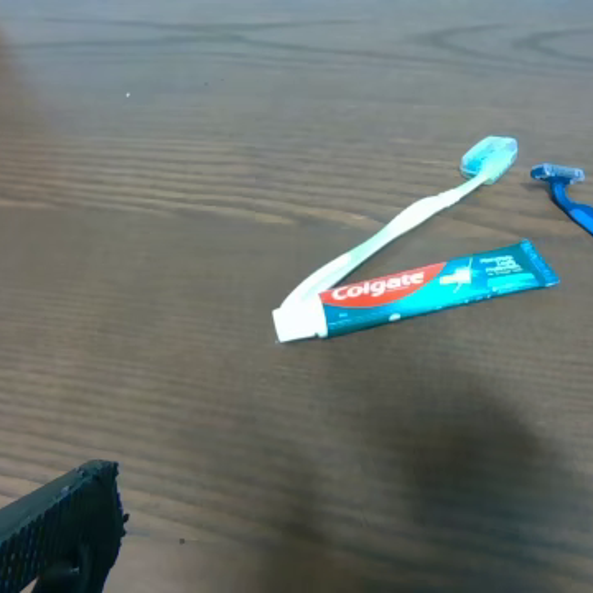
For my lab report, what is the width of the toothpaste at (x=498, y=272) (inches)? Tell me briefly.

The breadth of the toothpaste at (x=498, y=272) is about 0.9 in.

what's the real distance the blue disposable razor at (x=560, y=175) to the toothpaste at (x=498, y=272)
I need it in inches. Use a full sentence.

The distance of the blue disposable razor at (x=560, y=175) from the toothpaste at (x=498, y=272) is about 3.7 in.

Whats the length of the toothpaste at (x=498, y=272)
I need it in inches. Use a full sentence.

A ruler laid along the toothpaste at (x=498, y=272) would read about 5.6 in.

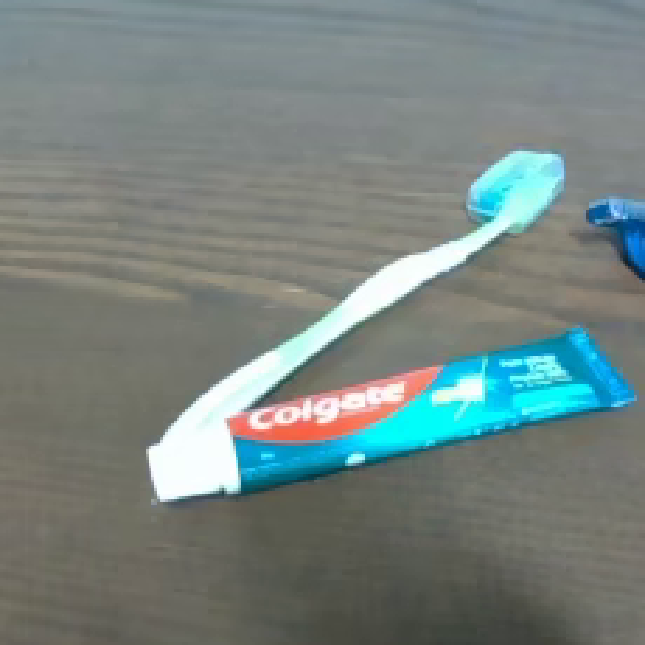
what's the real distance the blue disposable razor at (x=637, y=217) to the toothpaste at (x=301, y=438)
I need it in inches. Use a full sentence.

The distance of the blue disposable razor at (x=637, y=217) from the toothpaste at (x=301, y=438) is about 6.0 in.

